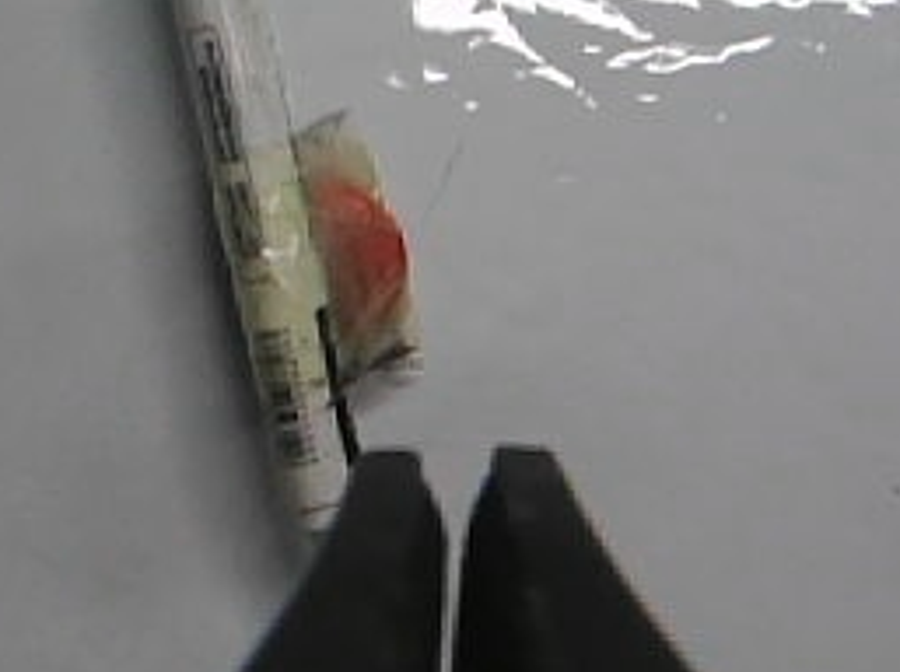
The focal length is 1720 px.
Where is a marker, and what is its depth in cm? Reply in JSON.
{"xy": [229, 57], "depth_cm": 28.1}
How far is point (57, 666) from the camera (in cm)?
31.0
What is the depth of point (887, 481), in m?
0.323
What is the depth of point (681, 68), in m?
0.315
